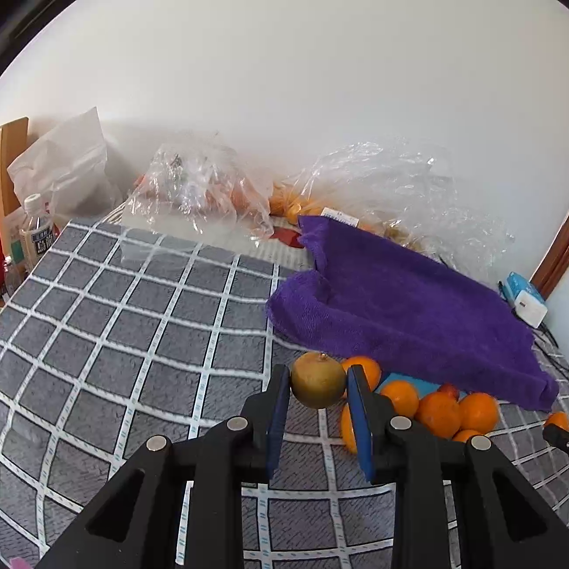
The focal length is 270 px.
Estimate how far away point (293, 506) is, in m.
0.117
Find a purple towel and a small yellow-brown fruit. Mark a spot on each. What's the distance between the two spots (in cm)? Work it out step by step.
Purple towel: pixel (376, 299), depth: about 30.0 cm
Small yellow-brown fruit: pixel (317, 378), depth: about 11.0 cm
Offset across the image: about 7.6 cm
Depth offset = 30.0 - 11.0 = 19.0 cm
Straight-line distance = sqrt(offset across the image^2 + depth offset^2) = sqrt(7.6^2 + 19.0^2) = 20.5 cm
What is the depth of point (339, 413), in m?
0.179
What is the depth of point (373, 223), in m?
0.419
